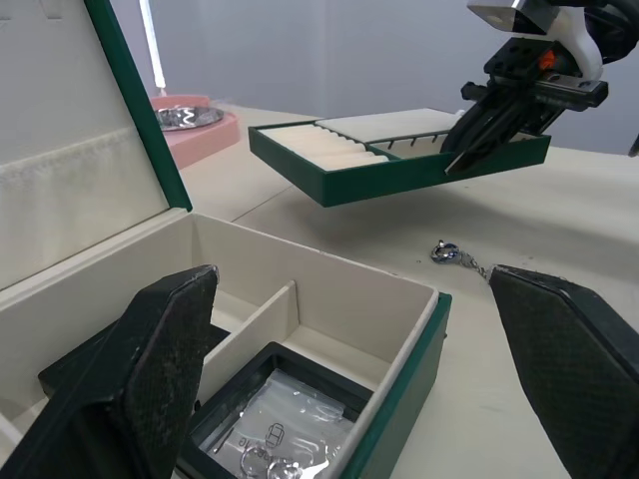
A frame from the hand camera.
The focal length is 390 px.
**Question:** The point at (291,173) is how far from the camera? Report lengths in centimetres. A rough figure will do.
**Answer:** Looks like 29 cm.

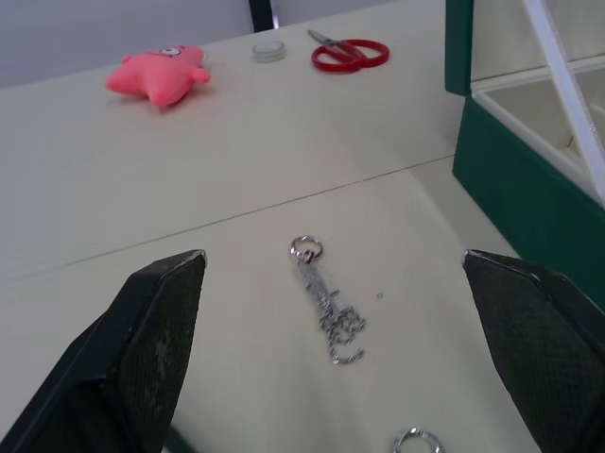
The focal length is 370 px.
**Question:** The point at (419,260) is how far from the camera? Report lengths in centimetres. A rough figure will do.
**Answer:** Looks like 21 cm.

